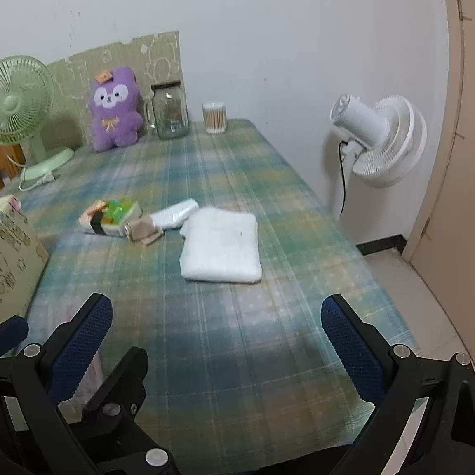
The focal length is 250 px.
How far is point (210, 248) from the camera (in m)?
0.233
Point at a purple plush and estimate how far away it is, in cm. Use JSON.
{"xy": [114, 101], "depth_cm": 53.7}
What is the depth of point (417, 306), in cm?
85.9
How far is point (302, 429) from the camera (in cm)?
11.9
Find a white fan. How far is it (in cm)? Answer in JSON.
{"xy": [386, 134], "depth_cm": 53.2}
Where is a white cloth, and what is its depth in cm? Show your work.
Location: (219, 252)
Opposite edges: (185, 243), (257, 245)
Span in pixels = sqrt((257 - 185)**2 + (245 - 243)**2) = 72 px
Physical span ~ 7.0 cm
Distance from the camera = focal length * physical span / span in pixels = 250 * 7.0 / 72 = 24.3 cm
